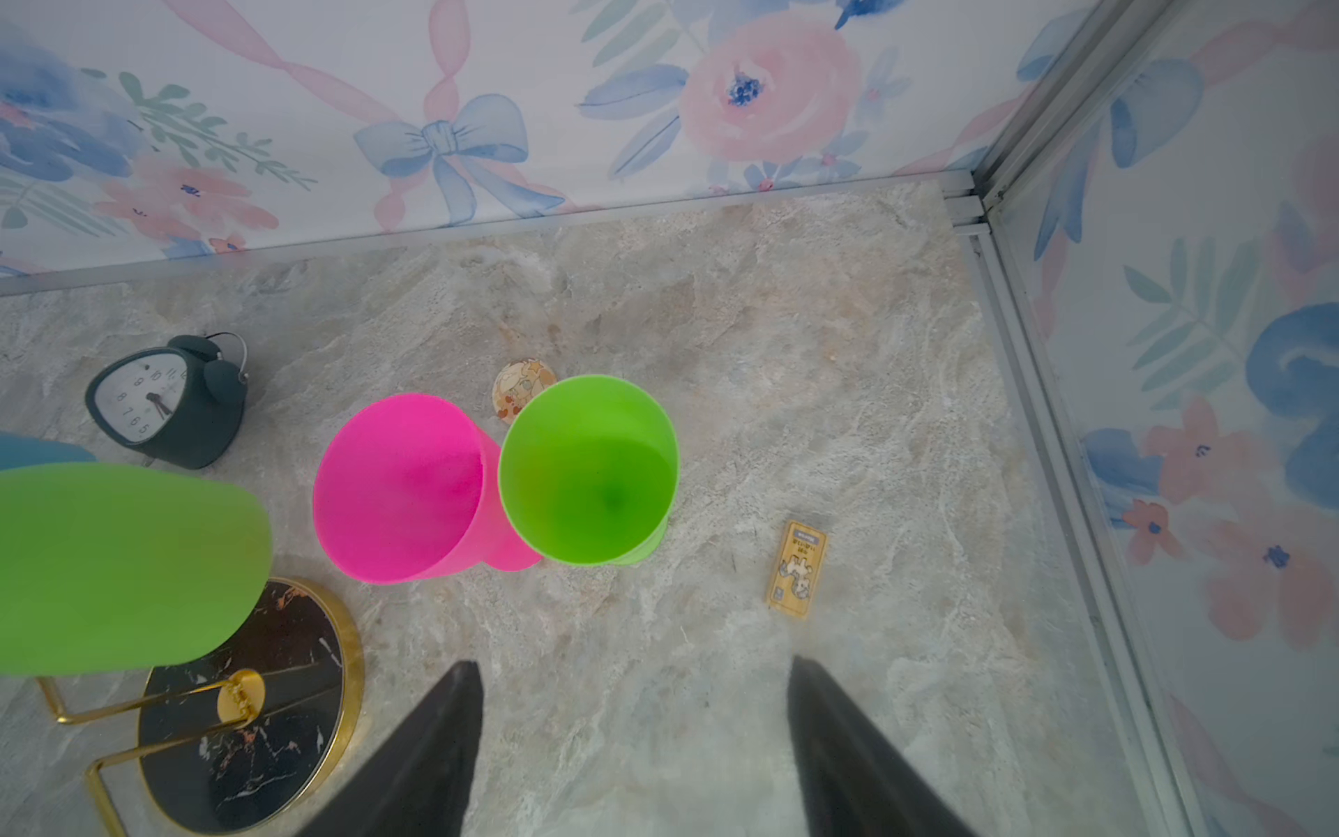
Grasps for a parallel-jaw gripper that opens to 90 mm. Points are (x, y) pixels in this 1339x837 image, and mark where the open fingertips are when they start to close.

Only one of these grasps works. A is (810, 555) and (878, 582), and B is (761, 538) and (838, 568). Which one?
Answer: B

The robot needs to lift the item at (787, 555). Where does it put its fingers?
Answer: [[762, 555], [828, 582]]

